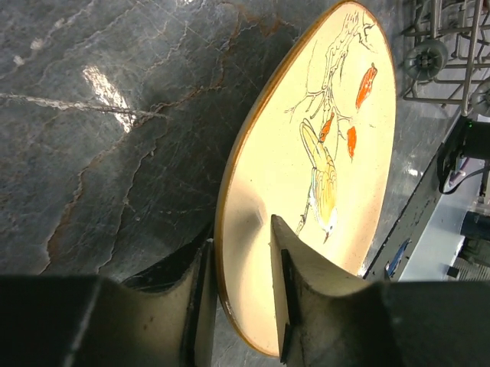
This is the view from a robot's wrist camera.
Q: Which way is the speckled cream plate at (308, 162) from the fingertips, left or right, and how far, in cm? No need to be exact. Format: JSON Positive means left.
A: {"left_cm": -4}
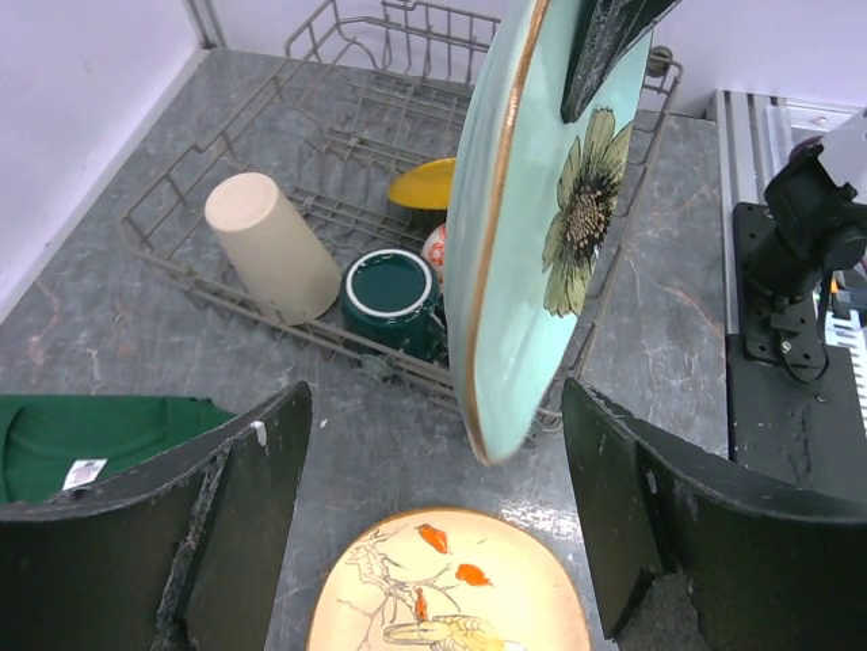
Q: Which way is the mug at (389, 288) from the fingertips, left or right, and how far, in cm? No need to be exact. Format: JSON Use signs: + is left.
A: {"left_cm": 4}
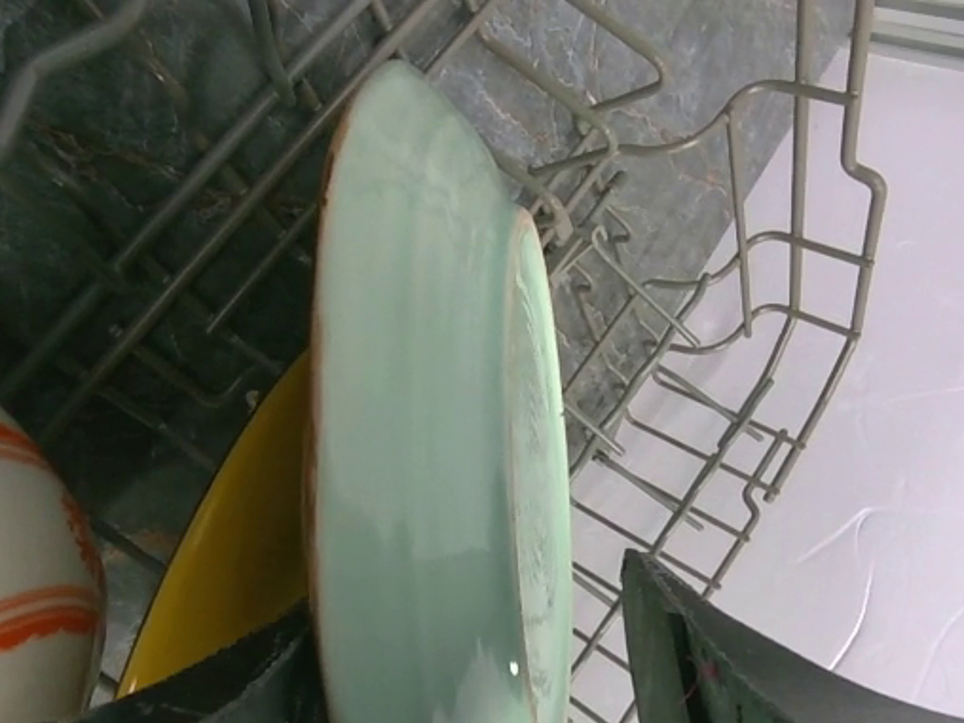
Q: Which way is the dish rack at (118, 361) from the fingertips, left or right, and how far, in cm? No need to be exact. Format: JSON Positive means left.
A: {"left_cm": 9}
